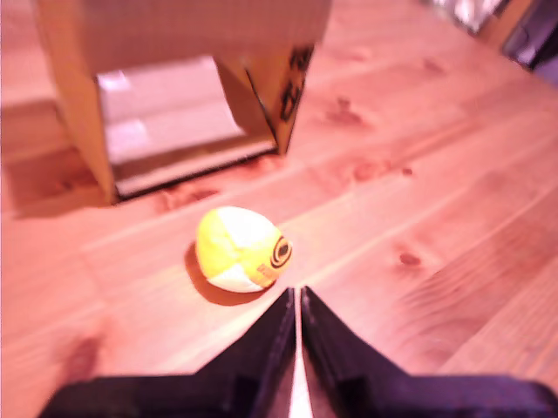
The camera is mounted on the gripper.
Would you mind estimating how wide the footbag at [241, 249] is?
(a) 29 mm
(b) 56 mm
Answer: (b) 56 mm
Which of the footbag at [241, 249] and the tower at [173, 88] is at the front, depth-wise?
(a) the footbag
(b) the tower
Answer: (a) the footbag
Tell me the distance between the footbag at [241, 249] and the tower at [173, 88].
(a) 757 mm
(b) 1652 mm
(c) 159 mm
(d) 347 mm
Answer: (c) 159 mm
